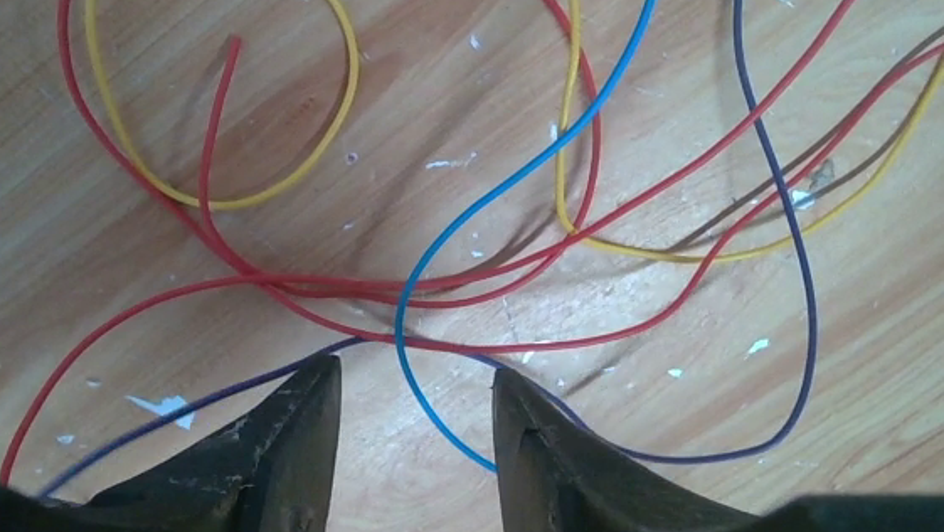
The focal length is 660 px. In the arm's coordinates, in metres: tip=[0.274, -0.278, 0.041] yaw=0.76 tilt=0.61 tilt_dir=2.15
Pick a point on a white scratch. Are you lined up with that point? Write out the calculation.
White scratch: pixel (167, 404)
Where the gripper would land, going straight down: (404, 348)
Gap right in the image ~ -0.061 m
Gap up in the image ~ -0.016 m
Image right, in the arm's axes = (cos(yaw), sin(yaw)) = (cos(0.76), sin(0.76)) = (0.725, 0.689)
Image up, in the arm's axes = (-sin(yaw), cos(yaw)) = (-0.689, 0.725)
Move = gap right * image right + gap up * image up = -0.061 * (0.725, 0.689) + (-0.016) * (-0.689, 0.725) = (-0.033, -0.054) m
Goal = tip + move = (0.274, -0.278) + (-0.033, -0.054) = (0.241, -0.332) m
Length of the move = sqrt((-0.033)**2 + (-0.054)**2) = 0.063 m
Lined up (within 0.02 m)? 0.063 >= 0.02, so no
